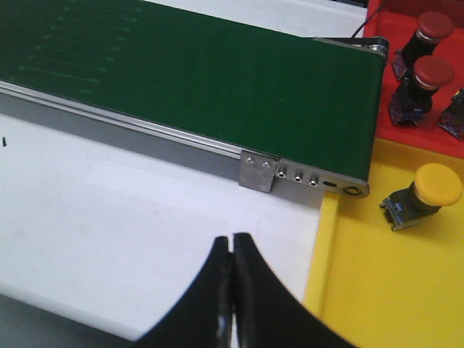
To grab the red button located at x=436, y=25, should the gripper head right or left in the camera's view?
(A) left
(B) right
(B) right

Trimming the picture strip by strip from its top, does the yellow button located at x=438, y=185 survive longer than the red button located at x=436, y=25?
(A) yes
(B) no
(A) yes

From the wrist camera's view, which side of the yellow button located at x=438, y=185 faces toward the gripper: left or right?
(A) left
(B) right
(A) left

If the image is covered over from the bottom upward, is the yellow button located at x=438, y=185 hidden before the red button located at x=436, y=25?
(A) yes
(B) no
(A) yes

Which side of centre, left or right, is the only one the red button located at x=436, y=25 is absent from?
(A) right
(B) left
(B) left

